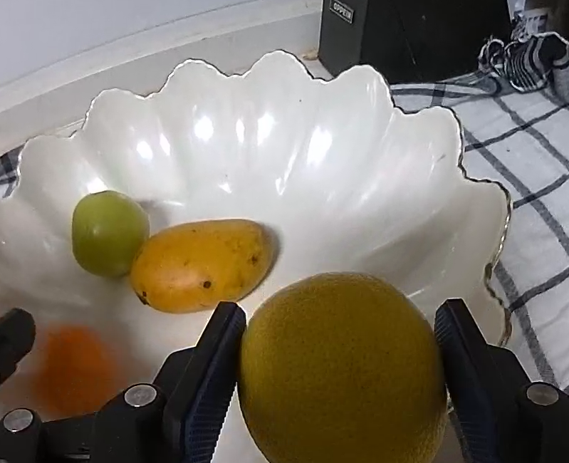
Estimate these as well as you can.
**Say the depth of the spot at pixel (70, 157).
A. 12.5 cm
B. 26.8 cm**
B. 26.8 cm

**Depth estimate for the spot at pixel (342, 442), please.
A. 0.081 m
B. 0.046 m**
A. 0.081 m

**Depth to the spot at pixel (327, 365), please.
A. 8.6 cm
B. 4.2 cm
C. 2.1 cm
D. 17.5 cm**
A. 8.6 cm

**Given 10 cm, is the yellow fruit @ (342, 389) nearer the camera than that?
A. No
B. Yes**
B. Yes

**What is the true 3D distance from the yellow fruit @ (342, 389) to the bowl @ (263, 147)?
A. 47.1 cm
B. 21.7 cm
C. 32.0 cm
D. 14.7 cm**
B. 21.7 cm

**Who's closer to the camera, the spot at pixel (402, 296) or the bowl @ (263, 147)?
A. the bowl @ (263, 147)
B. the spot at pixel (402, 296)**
B. the spot at pixel (402, 296)

